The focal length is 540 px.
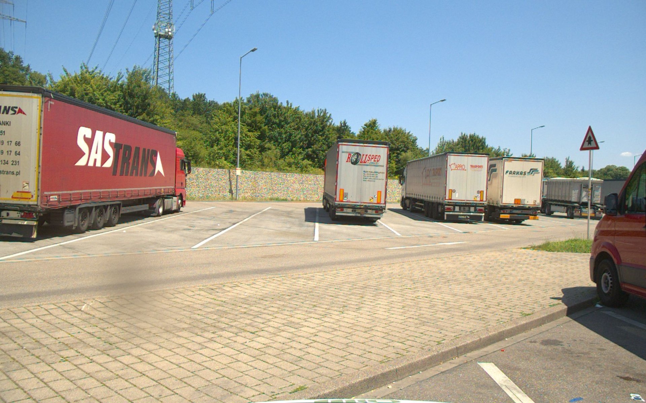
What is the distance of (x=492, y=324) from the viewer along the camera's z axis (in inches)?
247

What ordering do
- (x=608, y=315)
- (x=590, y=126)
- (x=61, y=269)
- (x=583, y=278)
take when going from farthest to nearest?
(x=590, y=126)
(x=61, y=269)
(x=583, y=278)
(x=608, y=315)

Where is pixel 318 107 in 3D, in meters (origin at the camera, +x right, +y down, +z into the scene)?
(-1.09, -9.98, 62.32)

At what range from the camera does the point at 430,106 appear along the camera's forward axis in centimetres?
6912

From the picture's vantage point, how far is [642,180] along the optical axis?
746cm

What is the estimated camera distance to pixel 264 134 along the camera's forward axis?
55.5 m

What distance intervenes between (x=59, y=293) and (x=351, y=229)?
54.7 ft

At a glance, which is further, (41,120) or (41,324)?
(41,120)

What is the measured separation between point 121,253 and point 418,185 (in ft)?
96.4

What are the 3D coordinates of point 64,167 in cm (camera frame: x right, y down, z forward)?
(-772, -85, 1590)

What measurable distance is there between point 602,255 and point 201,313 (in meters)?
6.20

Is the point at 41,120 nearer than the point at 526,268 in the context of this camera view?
No

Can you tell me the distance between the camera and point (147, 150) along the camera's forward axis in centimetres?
2348

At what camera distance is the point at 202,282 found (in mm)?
9061

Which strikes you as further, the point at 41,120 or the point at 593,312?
the point at 41,120

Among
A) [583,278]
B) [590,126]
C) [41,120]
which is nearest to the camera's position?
[583,278]

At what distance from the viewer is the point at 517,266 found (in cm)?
1137

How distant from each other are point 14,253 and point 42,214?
3.10m

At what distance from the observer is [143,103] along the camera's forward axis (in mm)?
45075

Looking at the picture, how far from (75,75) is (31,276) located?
1459 inches

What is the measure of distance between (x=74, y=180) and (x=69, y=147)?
1015 millimetres

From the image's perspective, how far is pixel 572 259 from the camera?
41.9ft

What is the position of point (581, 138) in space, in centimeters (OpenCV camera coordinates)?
(804, -181, 1728)
